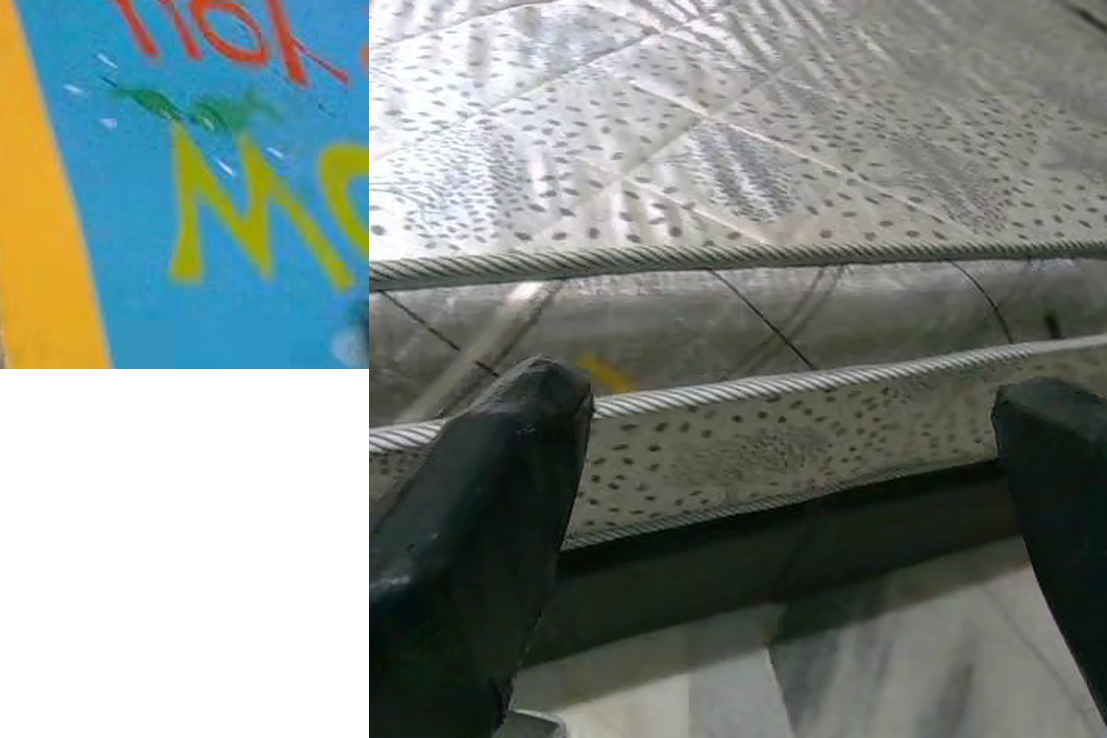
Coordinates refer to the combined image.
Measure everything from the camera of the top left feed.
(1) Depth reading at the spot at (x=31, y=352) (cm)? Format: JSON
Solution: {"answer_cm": 7.5}
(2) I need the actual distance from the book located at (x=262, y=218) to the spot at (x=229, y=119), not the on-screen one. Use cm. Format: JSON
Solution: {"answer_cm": 1.9}
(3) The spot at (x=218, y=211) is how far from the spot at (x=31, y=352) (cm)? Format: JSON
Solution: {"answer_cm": 3.9}
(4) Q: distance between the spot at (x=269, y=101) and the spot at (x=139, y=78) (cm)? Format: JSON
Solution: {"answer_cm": 2.5}
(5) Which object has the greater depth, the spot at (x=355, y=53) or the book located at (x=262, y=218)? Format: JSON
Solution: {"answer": "spot at (x=355, y=53)"}
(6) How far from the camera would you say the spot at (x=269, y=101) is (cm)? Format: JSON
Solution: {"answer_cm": 12.7}
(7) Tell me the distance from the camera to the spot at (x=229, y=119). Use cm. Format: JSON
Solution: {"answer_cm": 11.9}
